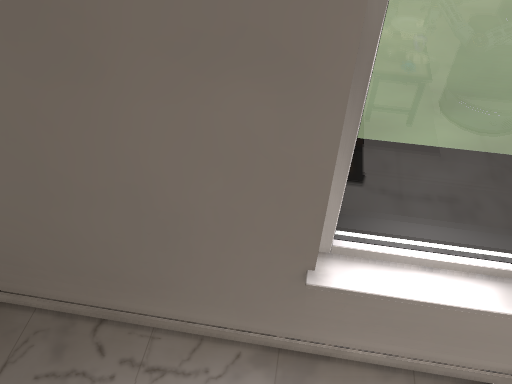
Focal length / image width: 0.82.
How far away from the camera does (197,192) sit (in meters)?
1.315

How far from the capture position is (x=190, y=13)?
897mm

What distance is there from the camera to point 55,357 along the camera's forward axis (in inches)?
78.01

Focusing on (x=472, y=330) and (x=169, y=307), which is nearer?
(x=472, y=330)

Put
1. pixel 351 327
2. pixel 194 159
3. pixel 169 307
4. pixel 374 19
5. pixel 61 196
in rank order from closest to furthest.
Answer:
pixel 374 19
pixel 194 159
pixel 61 196
pixel 351 327
pixel 169 307

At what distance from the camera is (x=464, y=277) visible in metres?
1.504

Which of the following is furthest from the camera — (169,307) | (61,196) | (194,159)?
(169,307)

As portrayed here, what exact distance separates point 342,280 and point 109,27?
1.079m

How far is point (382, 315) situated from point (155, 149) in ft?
3.593

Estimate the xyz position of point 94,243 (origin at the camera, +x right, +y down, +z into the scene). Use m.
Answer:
(-0.626, 0.200, 1.636)

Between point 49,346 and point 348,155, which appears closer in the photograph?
point 348,155

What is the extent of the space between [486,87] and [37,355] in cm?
303.4

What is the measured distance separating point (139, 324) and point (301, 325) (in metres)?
0.818

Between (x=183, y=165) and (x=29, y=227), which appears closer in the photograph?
(x=183, y=165)

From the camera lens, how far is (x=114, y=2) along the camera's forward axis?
90.8 cm

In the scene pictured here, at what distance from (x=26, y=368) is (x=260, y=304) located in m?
1.144

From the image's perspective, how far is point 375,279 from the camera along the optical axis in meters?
1.497

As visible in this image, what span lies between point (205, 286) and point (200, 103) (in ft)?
2.984

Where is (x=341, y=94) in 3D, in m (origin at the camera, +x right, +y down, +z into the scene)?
(0.198, -0.226, 0.978)

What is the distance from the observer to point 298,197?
4.117 ft

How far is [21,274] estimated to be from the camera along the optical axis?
1.939 meters

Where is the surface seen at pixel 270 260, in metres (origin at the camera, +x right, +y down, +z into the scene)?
(0.052, 0.246, 1.519)

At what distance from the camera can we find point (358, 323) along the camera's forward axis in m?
1.745
